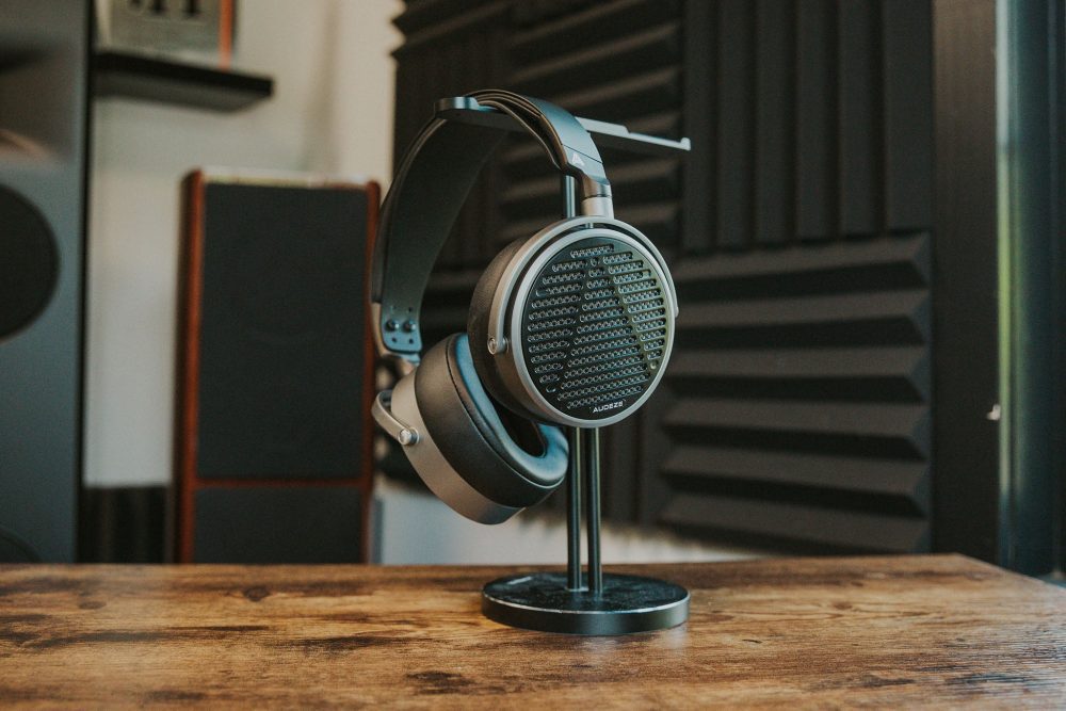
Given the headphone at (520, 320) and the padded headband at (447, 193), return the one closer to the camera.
the headphone
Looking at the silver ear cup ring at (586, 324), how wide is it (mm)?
approx. 96mm
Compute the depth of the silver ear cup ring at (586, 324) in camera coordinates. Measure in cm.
approx. 68.3cm
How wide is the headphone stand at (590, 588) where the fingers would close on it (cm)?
approx. 9.7cm
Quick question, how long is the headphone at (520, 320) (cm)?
approx. 20.4cm
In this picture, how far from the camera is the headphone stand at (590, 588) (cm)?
approx. 75.1cm
